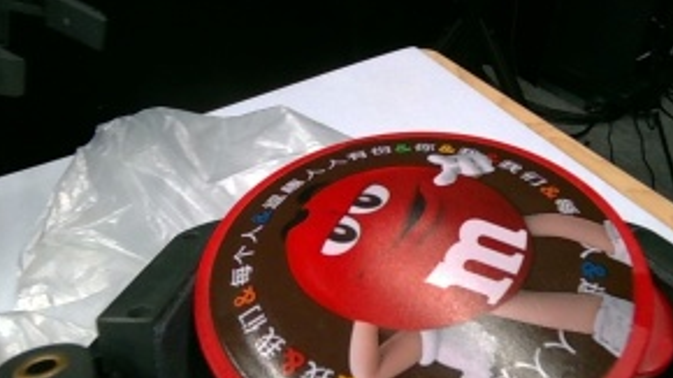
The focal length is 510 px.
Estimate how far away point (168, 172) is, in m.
0.305
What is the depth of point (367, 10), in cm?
135.5
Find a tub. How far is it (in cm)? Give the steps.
Location: (421, 307)
Edge pixels: (196, 310), (669, 310)
Apparent size = 669 - 196 = 473 px
Actual size ≈ 6.7 cm
Distance from the camera = focal length * actual size / apparent size = 510 * 6.7 / 473 = 7.2 cm
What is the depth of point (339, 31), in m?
1.342
